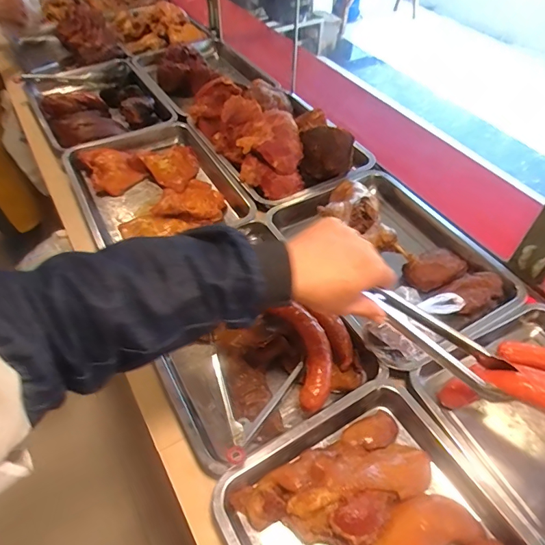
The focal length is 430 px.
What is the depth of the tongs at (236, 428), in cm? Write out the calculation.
Endpoints: (302, 362), (231, 464)
Actual span ≈ 15.8 cm
Apparent span = √((302 - 231)² + (464 - 362)²) = 124 px
Depth = focal length × actual span / apparent span = 430 × 15.8 / 124 = 54.8 cm
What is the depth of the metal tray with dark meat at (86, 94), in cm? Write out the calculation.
Endpoints: (40, 124), (161, 91)
Actual span ≈ 31.3 cm
Apparent span = √((161 - 40)² + (124 - 91)²) = 125 px
Depth = focal length × actual span / apparent span = 430 × 31.3 / 125 = 107.7 cm
